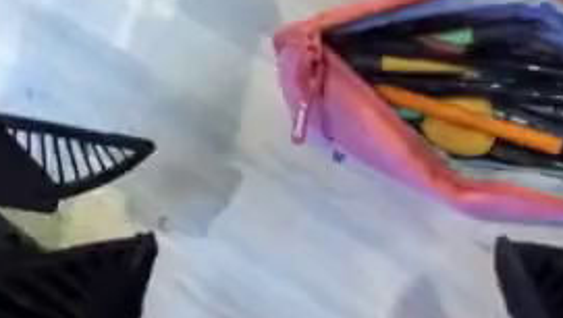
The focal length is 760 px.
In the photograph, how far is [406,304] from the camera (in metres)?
0.46

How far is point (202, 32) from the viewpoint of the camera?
533 millimetres

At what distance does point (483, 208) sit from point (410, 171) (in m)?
0.04

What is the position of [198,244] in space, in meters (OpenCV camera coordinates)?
(-0.055, 0.058, 0.513)

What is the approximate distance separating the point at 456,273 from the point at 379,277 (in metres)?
0.05

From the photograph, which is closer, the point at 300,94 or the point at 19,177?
the point at 19,177

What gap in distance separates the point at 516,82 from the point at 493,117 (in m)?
0.02

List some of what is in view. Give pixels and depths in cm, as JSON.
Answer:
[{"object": "pens", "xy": [493, 90], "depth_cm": 42.1}]

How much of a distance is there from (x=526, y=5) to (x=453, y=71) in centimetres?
6.8

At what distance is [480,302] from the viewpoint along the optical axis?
1.460 ft

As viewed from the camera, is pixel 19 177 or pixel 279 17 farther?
pixel 279 17

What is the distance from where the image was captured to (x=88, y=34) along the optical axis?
1.854 ft

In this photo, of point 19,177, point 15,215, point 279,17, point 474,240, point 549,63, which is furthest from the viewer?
point 15,215

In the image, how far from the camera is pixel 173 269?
0.52 metres

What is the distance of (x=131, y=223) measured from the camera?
1.744 feet

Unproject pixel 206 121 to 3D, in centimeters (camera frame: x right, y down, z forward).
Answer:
(-5.1, -2.5, 52.3)

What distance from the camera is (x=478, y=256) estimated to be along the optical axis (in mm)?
448

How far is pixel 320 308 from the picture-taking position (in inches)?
18.82
